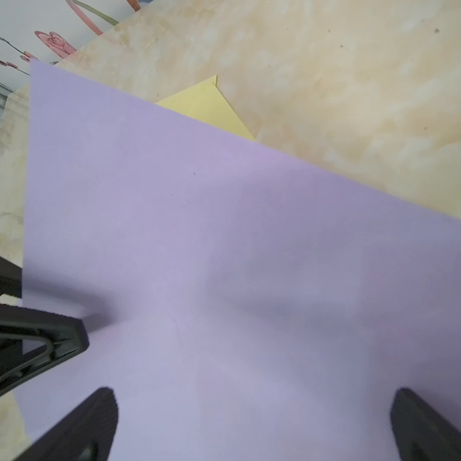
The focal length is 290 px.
What advance is still needed to bring the fingertips level with the sheet at [276, 294]?
4.2 cm
Q: lateral offset of the sheet at [276, 294] from the end effector's fingertips.
0.9 cm to the right
How big a vertical shift, in the gripper's own frame, aims the gripper at the sheet at [276, 294]?
1.4 cm up
